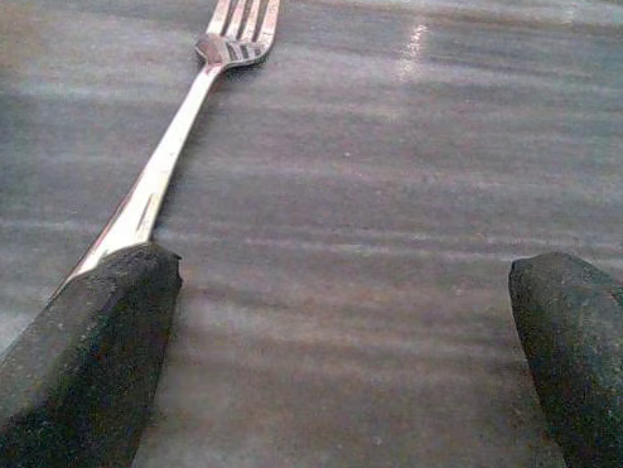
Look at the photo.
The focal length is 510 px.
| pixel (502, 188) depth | 13 cm |
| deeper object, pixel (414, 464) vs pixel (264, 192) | Pixel (264, 192) |
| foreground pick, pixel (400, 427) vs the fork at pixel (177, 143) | Pixel (400, 427) |
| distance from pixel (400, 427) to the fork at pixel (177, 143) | 8 cm |
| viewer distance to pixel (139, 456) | 8 cm |
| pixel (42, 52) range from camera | 15 cm |
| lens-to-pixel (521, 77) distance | 16 cm |
